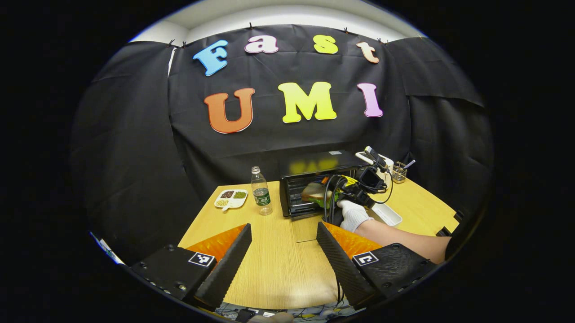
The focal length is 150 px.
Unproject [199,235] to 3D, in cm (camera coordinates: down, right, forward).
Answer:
(29.4, -31.8, 39.9)

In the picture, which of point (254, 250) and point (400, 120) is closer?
point (254, 250)

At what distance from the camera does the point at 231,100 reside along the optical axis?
72.7 cm

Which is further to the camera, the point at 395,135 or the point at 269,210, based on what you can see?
the point at 395,135

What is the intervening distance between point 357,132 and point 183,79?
4.127 ft

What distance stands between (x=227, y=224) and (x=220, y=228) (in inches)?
1.33

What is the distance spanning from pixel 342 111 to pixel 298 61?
0.49 meters

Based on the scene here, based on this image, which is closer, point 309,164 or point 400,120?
point 309,164

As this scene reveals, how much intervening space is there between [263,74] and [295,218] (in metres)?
0.90

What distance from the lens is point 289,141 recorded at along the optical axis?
2.702 feet

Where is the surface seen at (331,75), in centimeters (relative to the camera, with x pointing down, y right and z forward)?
(-68.2, 30.4, 74.9)

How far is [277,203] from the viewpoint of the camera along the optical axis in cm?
59.5

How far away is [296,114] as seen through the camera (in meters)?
0.79

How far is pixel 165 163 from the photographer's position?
0.62 meters

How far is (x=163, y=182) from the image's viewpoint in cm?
59.4

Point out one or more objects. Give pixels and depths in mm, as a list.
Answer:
- table (274,269): 284 mm

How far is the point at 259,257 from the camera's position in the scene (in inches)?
12.88

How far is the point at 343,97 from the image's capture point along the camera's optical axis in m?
0.79
